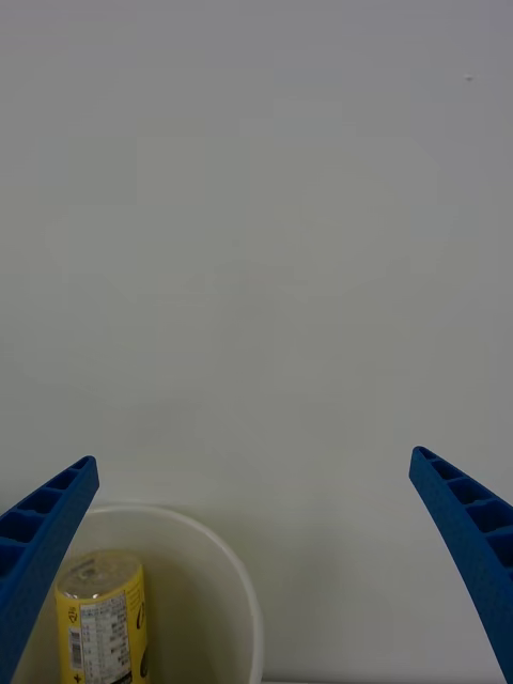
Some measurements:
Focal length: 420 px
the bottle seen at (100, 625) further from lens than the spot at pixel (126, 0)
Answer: Yes
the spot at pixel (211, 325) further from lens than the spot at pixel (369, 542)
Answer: No
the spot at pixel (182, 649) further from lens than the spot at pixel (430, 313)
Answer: Yes
